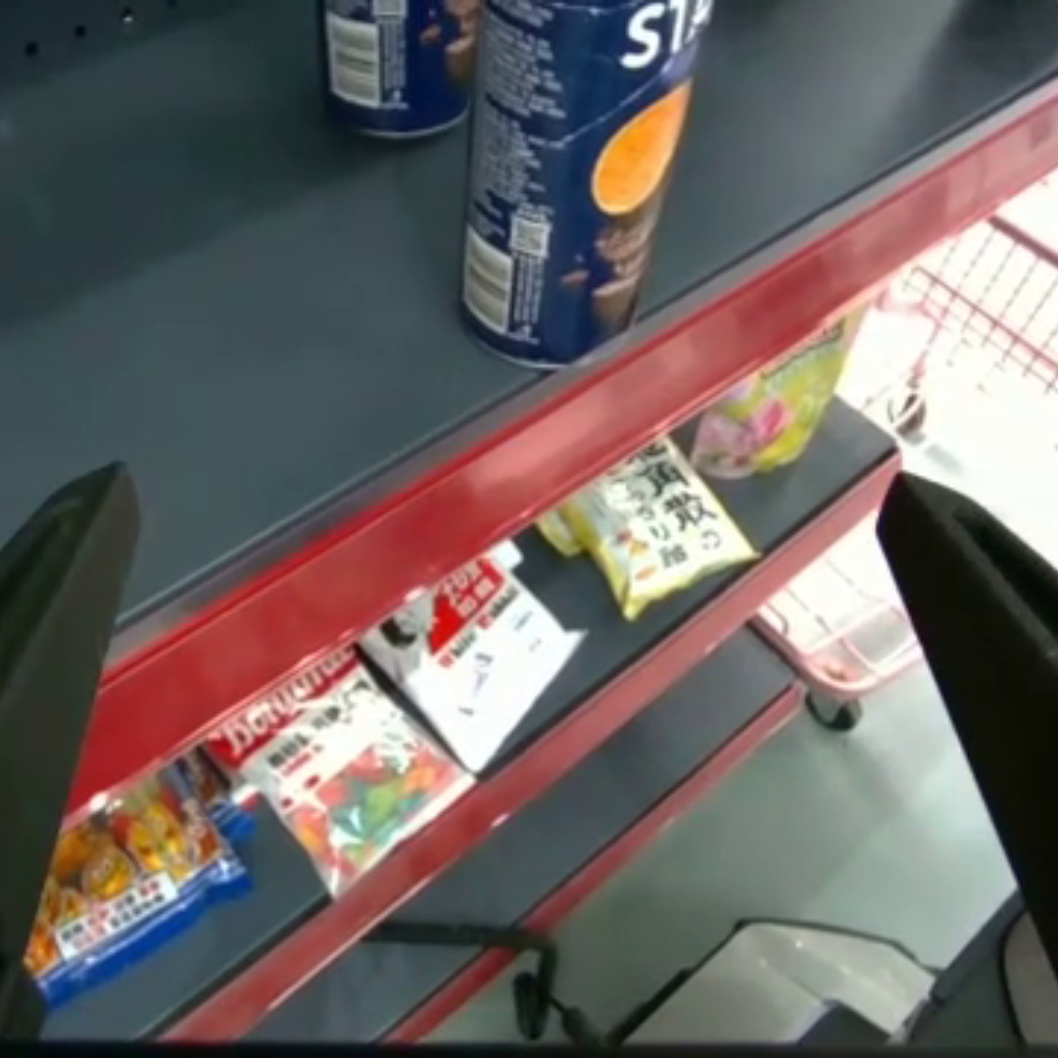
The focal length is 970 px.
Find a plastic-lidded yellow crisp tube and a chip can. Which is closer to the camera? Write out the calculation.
Plastic-lidded yellow crisp tube: pixel (656, 530), depth ≈ 78.7 cm
Chip can: pixel (583, 69), depth ≈ 27.1 cm
Comparison: 27.1 < 78.7
Answer: chip can
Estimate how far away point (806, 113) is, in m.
0.436
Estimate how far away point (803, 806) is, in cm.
121.5
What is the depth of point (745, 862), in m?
1.171
